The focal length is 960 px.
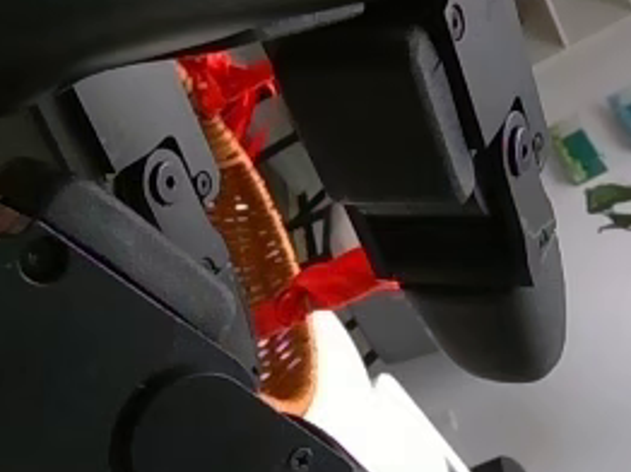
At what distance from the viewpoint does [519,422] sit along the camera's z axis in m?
3.095

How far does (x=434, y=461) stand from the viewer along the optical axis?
3.006 feet

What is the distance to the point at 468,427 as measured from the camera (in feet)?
10.450

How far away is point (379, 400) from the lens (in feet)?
2.777

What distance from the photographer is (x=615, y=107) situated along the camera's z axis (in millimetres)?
3748

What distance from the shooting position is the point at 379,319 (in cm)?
297.1

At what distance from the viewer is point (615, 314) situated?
3150 mm
